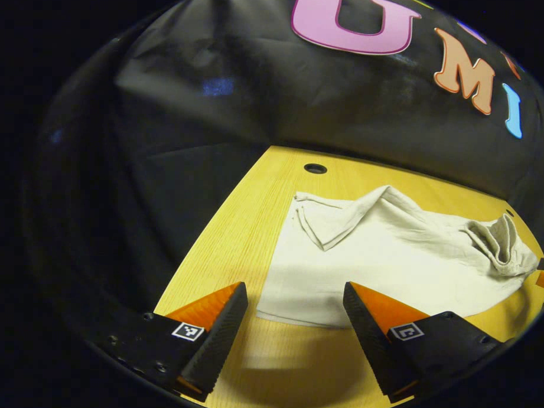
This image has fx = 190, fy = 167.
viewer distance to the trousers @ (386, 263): 7.0 inches
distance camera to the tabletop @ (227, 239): 8.5 inches
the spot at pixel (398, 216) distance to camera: 8.3 inches
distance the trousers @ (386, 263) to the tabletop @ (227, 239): 7.5 inches
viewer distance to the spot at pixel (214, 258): 7.5 inches
